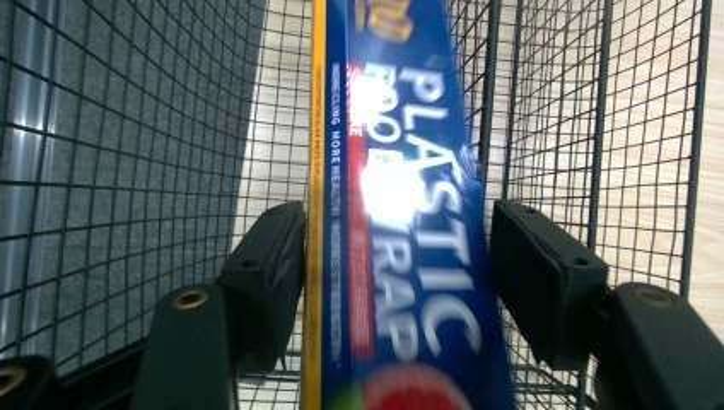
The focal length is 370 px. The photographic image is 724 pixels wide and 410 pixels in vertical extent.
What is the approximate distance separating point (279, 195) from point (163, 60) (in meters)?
0.757

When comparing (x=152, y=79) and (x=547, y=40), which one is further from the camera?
(x=152, y=79)

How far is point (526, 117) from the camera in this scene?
30.2cm

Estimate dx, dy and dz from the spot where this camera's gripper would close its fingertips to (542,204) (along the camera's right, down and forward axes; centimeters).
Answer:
(13.7, -0.8, 18.7)

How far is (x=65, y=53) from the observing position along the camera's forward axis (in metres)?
0.921

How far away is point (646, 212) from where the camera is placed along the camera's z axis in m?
0.311

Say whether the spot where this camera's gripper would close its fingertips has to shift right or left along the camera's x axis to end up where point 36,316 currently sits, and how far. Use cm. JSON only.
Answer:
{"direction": "left", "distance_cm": 74.8}

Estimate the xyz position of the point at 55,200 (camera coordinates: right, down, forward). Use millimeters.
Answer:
(-737, -11, 883)

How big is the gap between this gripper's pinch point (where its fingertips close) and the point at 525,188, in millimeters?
228

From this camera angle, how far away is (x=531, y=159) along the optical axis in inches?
11.92

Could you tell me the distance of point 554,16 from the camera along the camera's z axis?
30.1cm

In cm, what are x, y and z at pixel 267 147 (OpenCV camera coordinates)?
(-7.4, -4.5, 29.0)

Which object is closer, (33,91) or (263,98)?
(263,98)

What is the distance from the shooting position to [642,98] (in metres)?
0.310

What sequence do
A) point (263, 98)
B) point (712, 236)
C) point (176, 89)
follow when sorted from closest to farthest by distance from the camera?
point (263, 98) → point (712, 236) → point (176, 89)

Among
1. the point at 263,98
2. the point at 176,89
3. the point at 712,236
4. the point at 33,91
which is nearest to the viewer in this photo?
the point at 263,98

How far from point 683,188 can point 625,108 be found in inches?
3.89

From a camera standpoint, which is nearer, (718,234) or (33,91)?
(718,234)

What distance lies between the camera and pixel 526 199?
0.303m

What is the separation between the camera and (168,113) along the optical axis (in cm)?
87.6

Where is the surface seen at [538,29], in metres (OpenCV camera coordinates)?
(0.145, -0.144, 0.301)

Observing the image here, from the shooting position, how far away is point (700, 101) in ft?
0.607

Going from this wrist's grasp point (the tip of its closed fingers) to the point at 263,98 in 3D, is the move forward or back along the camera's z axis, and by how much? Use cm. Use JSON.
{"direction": "forward", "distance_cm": 17.7}

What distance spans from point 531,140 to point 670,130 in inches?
4.88

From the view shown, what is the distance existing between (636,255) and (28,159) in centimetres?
131.1

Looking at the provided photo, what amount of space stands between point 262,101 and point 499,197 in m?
0.204

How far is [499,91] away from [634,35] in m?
0.128
